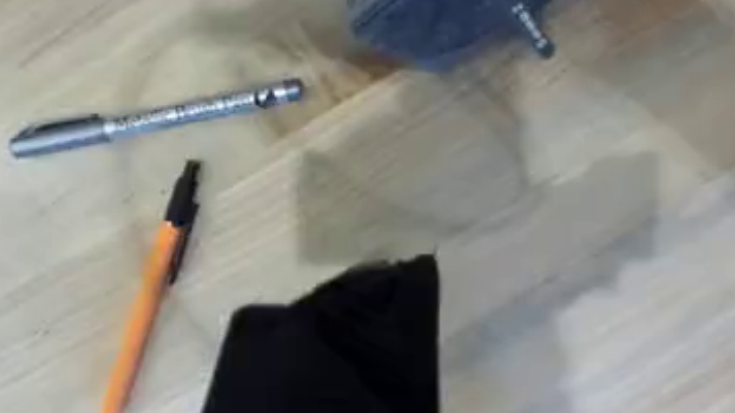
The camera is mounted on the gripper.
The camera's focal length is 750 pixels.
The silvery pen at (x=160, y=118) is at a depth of 15 in.
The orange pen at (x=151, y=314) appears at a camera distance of 16 in.
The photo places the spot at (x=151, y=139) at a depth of 15 in.
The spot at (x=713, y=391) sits 16 in from the camera.
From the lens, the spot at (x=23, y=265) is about 16 in away.
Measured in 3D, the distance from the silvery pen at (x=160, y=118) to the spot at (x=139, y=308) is 4 in.
